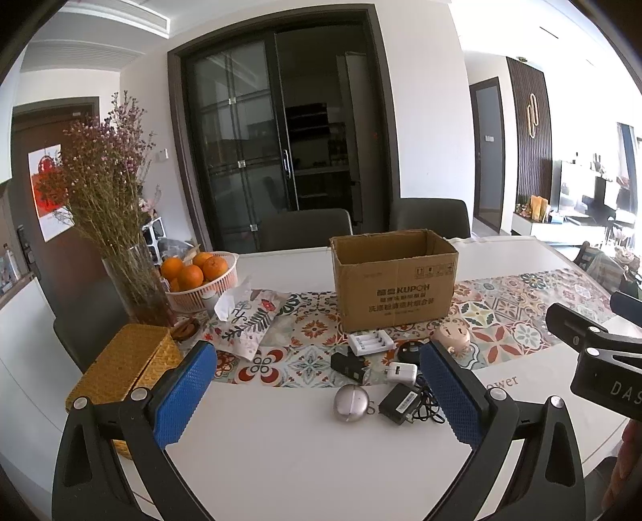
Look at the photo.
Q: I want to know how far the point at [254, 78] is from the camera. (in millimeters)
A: 1301 millimeters
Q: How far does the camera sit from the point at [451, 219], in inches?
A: 37.5 inches
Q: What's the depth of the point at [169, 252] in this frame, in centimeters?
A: 169.9 centimeters
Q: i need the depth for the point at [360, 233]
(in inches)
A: 76.8 inches
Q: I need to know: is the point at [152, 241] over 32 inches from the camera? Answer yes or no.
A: yes
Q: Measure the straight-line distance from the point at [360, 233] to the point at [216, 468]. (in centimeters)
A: 186.9 centimeters
